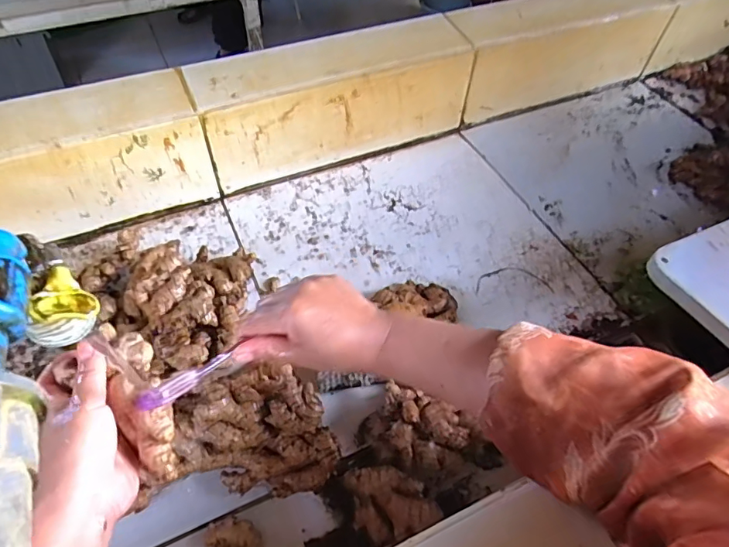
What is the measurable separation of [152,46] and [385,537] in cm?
265.1

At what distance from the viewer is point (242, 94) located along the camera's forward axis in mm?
589

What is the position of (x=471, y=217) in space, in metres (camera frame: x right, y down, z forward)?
(0.150, -0.079, 0.675)

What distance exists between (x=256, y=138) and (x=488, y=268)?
351 millimetres

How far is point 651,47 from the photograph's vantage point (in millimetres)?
870

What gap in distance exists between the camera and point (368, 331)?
0.366 m

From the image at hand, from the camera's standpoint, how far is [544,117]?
0.821 m

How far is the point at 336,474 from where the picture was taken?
472 mm

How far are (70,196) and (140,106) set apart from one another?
141mm

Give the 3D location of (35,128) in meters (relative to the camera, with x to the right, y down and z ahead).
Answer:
(-0.373, -0.166, 0.533)

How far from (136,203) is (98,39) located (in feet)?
7.207

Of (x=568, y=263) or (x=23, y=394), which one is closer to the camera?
(x=23, y=394)

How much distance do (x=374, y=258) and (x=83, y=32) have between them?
2.354 metres

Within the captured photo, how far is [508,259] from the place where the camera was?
2.084 ft

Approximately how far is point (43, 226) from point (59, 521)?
43.5cm

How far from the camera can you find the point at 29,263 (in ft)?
0.618

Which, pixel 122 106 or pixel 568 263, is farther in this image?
pixel 568 263

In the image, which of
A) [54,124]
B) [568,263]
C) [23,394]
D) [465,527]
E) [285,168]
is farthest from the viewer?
[285,168]

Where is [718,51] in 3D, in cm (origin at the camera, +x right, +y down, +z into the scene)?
(69.9, -44.0, 95.2)

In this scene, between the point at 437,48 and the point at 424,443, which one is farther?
the point at 437,48

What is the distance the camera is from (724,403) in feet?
0.898

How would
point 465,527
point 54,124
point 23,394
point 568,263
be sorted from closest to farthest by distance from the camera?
point 23,394 → point 465,527 → point 54,124 → point 568,263

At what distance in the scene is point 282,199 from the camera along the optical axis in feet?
2.238
